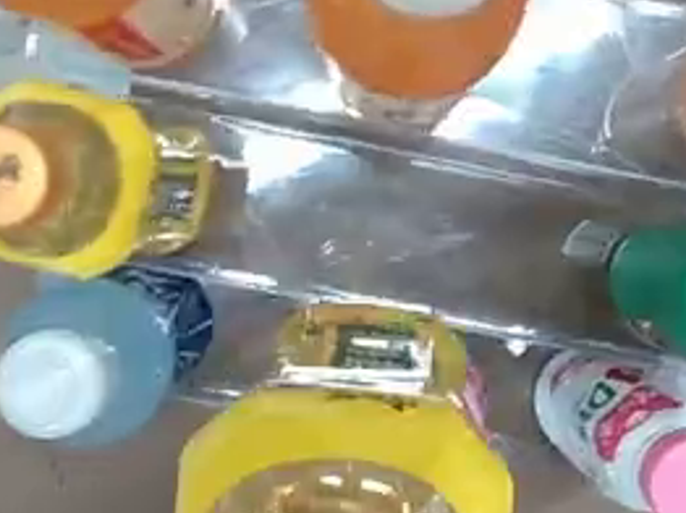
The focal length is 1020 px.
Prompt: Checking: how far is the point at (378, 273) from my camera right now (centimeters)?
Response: 56.5 cm

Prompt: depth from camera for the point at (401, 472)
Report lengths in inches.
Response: 6.5 in

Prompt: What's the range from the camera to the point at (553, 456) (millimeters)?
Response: 601 mm

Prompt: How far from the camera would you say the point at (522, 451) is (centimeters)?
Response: 60.0 cm

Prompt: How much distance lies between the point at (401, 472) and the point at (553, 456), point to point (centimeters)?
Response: 45.9 cm

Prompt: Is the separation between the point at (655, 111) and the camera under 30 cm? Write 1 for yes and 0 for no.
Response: 0

